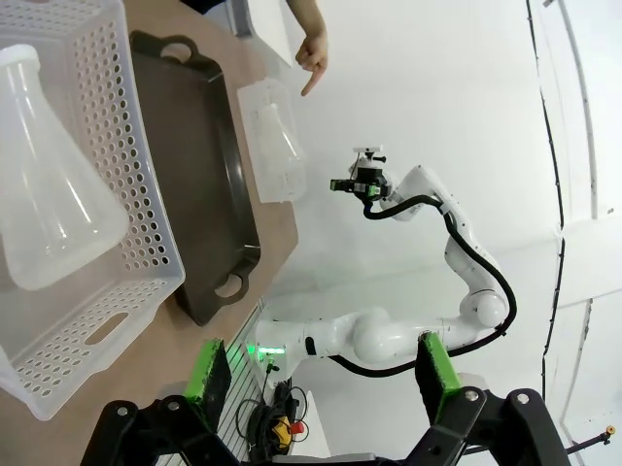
How far into the scene is pixel (x=93, y=347), counting from the camera?

about 0.7 feet

Checking: how far is pixel (x=409, y=281) from my camera right now?

about 6.2 feet

Compare pixel (x=529, y=295) with pixel (x=155, y=196): which one is closer to the camera?

pixel (x=155, y=196)

Quick one: depth of pixel (x=509, y=100)?

about 4.7 feet

How far does the camera sit from pixel (x=408, y=133)?

about 5.3 feet

